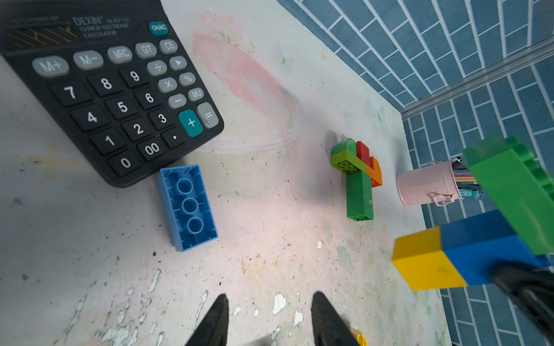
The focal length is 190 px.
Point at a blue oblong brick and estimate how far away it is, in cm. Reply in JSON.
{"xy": [188, 207], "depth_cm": 16.8}
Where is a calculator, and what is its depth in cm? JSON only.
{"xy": [105, 90], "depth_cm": 13.9}
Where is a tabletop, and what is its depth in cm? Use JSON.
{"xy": [269, 239], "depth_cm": 23.1}
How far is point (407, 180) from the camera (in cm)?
51.3
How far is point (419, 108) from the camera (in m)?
0.71
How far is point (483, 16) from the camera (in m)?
0.44
